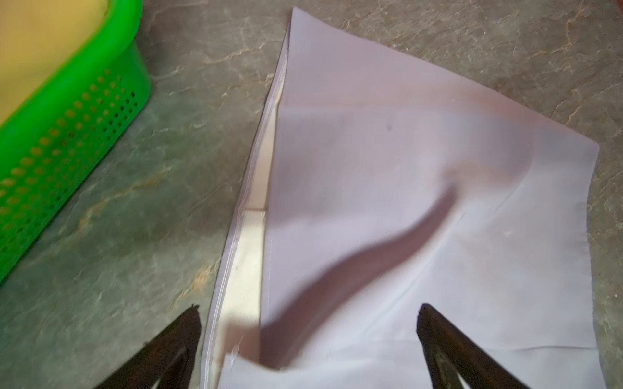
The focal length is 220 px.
Input: how far is the bright green perforated basket at column 84, row 111 in front of gripper along the direction its pointing
Answer in inches.
Output: 3.9
Input: how much do we shift the wrist sideways to center the fingers on the bright green perforated basket at column 84, row 111
Answer in inches.
Output: left 6.3
Input: is the pale inner hem shows at column 250, row 256 more right than the gripper fingers
Output: No
